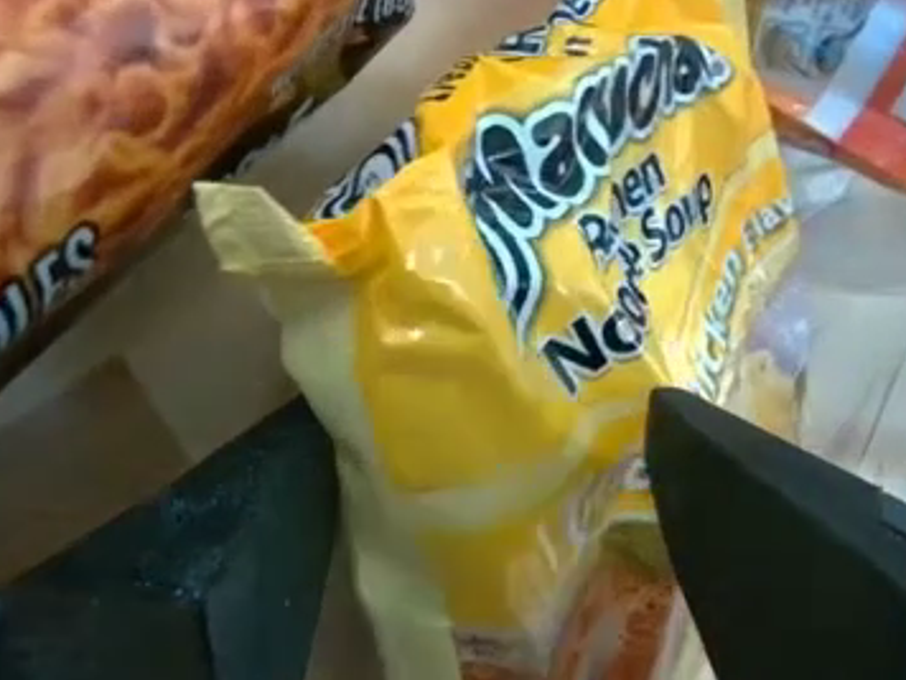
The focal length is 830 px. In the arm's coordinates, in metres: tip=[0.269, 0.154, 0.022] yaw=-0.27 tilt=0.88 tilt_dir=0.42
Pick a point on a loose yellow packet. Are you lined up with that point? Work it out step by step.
Loose yellow packet: at (581, 296)
Going straight down, the gripper lands at: (498, 422)
Error right in the picture ≈ -0.001 m
Error up in the picture ≈ 0.015 m
Picture right, in the arm's axes = (cos(yaw), sin(yaw)) = (cos(-0.27), sin(-0.27)) = (0.964, -0.267)
Picture up, in the arm's axes = (-sin(yaw), cos(yaw)) = (0.267, 0.964)
Move = error right · picture right + error up · picture up = -0.001 · (0.964, -0.267) + 0.015 · (0.267, 0.964) = (0.003, 0.015) m
New position = tip + move = (0.269, 0.154) + (0.003, 0.015) = (0.272, 0.169) m
Distance to move = √(0.003² + 0.015²) = 0.015 m
Lined up (within 0.02 m)? 0.015 < 0.02, so yes
